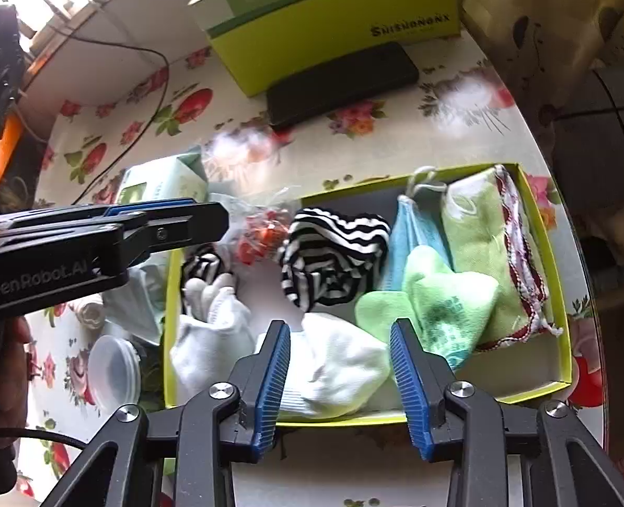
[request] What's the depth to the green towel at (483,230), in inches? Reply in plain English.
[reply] The photo places the green towel at (483,230) at a depth of 7 in.
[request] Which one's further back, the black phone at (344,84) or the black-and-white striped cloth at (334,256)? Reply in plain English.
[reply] In terms of distance to the camera, between the black phone at (344,84) and the black-and-white striped cloth at (334,256) the larger belongs to the black phone.
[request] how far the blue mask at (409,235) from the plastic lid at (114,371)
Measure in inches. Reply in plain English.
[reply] The estimated distance from the plastic lid at (114,371) to the blue mask at (409,235) is 10 in.
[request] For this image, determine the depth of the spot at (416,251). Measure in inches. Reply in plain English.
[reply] The range from the camera to the spot at (416,251) is 7 in.
